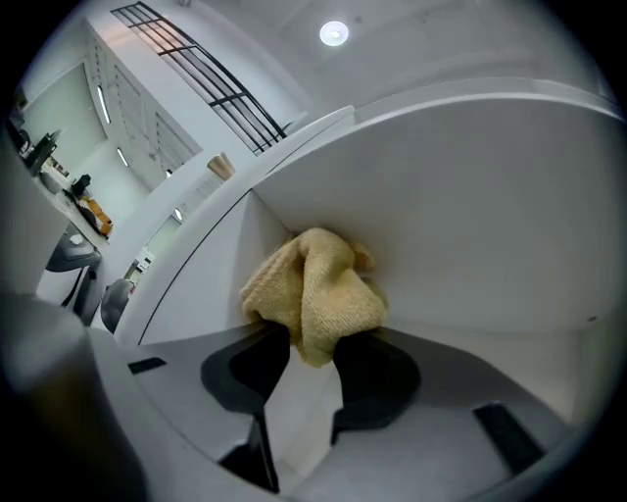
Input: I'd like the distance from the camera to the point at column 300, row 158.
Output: 6.4 centimetres
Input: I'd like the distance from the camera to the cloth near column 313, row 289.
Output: 7.6 centimetres
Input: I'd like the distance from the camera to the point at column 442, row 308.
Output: 11.1 centimetres
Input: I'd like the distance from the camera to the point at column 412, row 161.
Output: 4.3 centimetres
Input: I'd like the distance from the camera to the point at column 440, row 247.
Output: 6.5 centimetres
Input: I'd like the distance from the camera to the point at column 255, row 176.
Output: 9.6 centimetres
